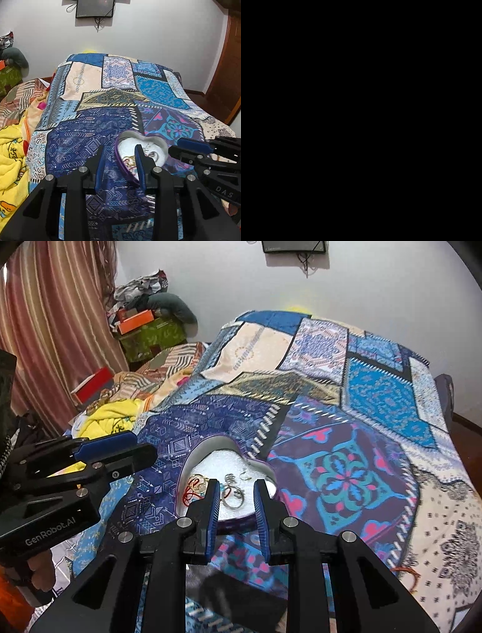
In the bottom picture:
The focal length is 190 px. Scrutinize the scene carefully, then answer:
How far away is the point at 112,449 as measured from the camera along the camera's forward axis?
0.425 feet

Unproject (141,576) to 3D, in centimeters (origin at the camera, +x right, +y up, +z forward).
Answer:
(-3.8, -5.4, 5.2)

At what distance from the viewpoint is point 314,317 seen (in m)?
0.56

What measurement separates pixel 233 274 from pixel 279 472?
1461 millimetres

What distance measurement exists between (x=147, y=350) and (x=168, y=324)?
0.932 feet

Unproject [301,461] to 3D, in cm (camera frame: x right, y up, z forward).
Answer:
(6.4, -2.6, 19.8)

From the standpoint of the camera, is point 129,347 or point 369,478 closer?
point 369,478

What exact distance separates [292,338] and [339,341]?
15.0 cm

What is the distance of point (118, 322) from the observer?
115.6 centimetres

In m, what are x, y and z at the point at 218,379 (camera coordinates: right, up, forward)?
(-0.050, 0.132, 0.423)

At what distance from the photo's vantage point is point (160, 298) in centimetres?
111.4

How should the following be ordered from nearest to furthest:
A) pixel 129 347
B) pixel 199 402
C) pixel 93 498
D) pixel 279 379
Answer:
pixel 93 498 < pixel 199 402 < pixel 279 379 < pixel 129 347

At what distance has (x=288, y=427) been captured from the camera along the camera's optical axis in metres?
0.23

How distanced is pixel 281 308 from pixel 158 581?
1.45 meters

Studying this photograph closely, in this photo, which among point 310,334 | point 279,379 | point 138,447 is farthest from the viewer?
point 310,334

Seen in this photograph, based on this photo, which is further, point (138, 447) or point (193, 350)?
point (193, 350)

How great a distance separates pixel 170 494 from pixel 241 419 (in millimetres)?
127

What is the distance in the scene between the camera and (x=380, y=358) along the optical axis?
0.43 m

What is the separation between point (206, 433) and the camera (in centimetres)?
25.0

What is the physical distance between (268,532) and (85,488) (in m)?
0.09

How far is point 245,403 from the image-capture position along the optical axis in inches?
10.55

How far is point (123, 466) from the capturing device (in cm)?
10.2

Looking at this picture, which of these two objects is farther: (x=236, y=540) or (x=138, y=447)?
(x=236, y=540)
